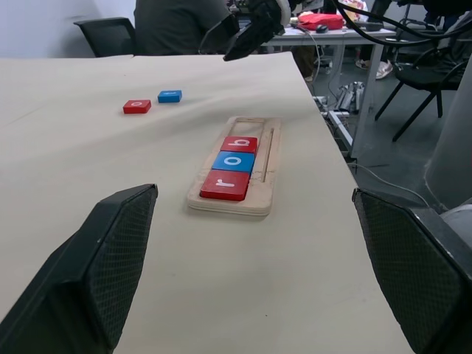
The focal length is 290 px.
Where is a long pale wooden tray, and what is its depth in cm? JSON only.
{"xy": [262, 128], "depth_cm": 32.7}
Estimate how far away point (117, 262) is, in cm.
7.0
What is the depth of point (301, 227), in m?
0.210
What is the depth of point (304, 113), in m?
0.393
